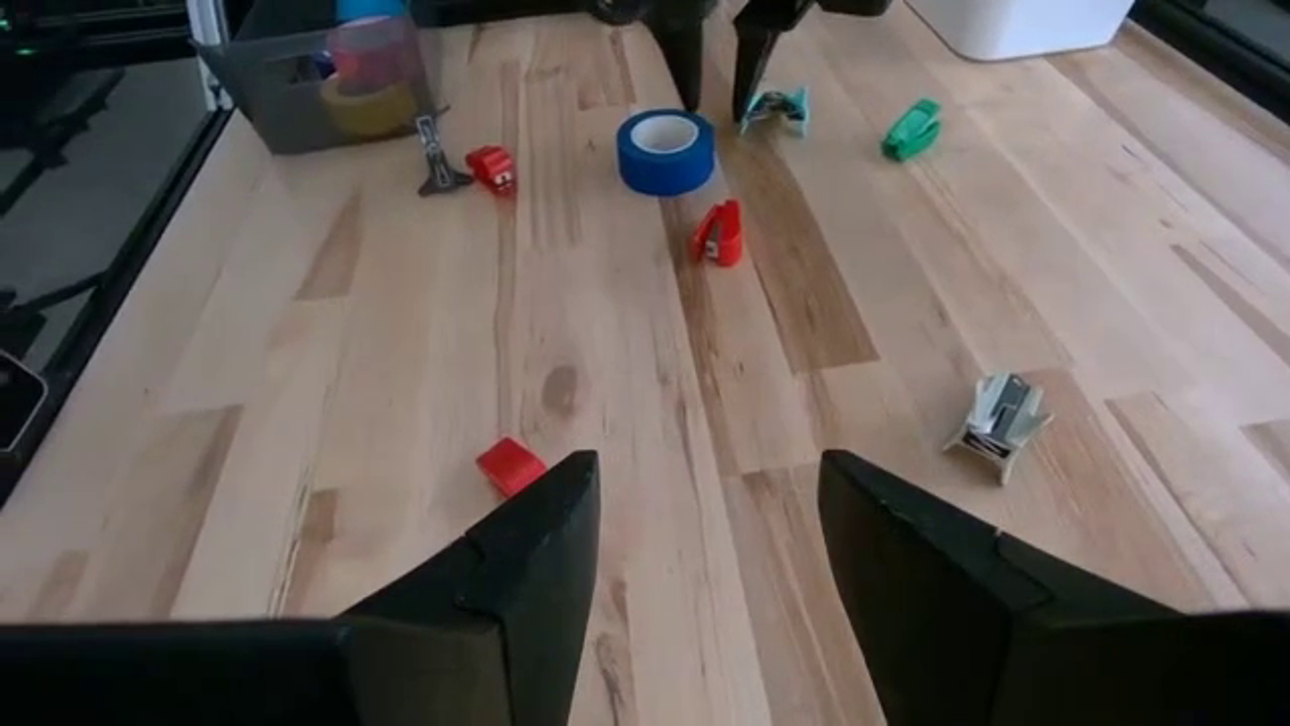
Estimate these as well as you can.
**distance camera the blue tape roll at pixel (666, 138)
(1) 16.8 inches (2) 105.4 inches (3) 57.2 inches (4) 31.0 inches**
(1) 16.8 inches

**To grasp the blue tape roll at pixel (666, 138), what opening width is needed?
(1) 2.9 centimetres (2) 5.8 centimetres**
(2) 5.8 centimetres

